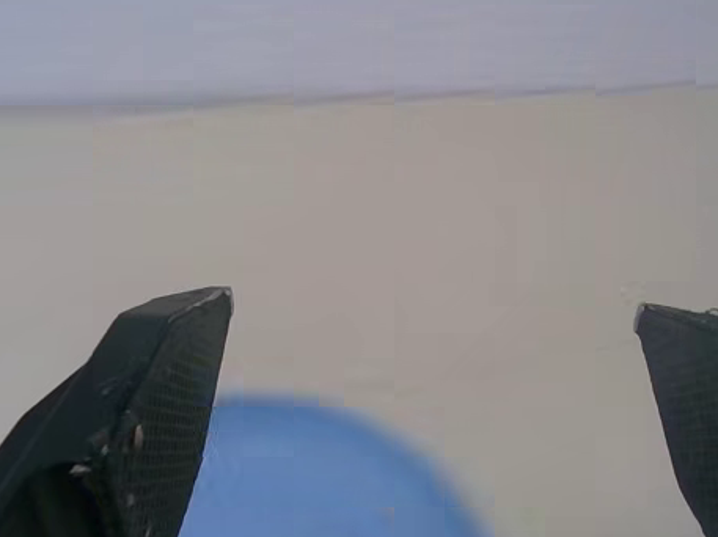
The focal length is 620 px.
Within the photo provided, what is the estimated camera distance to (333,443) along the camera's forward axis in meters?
0.28

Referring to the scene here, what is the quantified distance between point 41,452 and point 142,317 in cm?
2.2

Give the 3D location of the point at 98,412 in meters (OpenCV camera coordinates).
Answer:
(-0.027, 0.015, 0.065)

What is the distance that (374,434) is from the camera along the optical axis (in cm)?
28.9

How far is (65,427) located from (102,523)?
0.01 meters

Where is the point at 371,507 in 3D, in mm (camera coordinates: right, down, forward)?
(5, 102, 260)

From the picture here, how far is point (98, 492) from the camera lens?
0.203 ft

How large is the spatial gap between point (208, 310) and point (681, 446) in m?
0.07

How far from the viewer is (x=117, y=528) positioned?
0.07 metres

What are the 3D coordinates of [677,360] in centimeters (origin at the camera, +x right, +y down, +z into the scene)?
(4.7, 1.4, 8.8)

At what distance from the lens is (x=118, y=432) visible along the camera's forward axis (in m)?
0.06

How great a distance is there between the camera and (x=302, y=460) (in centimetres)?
27.9

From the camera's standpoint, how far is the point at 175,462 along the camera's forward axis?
7.8 cm

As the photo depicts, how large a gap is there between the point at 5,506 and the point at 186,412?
2.7 centimetres

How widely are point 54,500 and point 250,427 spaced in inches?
9.37

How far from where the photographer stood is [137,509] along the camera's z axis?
0.223 ft

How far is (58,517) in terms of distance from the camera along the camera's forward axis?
2.41 inches
